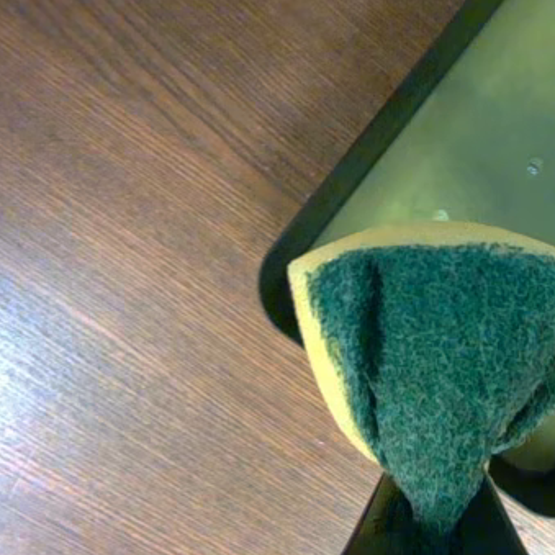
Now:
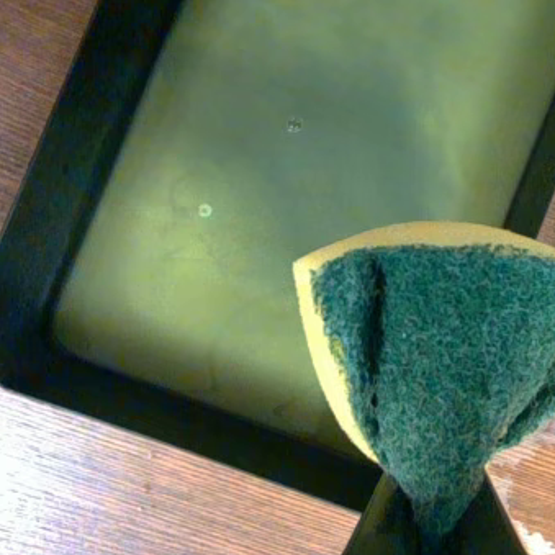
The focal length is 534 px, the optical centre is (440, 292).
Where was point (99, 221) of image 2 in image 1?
[352, 202]
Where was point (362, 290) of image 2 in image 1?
moved
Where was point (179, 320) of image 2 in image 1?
hidden
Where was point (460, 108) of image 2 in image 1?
out of view
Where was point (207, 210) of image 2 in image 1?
[442, 215]
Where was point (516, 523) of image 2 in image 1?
out of view
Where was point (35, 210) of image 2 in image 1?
[333, 184]
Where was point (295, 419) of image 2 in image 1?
hidden
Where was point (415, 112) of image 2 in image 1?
out of view
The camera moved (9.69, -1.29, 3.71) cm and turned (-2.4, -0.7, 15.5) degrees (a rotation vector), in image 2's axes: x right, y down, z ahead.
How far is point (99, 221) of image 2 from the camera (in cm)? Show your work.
Same point in image 1: (352, 202)
Lens distortion: small
Without the rotation = (352, 202) rotated by (2.4, 0.7, -15.5) degrees = (334, 205)
Parallax in x = 334 - 99 = 235 px
Pixels from centre = 334 - 440 = -106 px
Depth = (focal length * move right - pixels from centre * move ahead) / parallax = (534 * 9.69 - (-106) * 3.71) / 235 = (5174.46 - (-393.26)) / 235 = 5567.72 / 235 = 23.7 cm
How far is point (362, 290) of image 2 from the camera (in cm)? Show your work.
Same point in image 1: it moved, so can't triangulate
Depth by eye ~ 7.5 cm
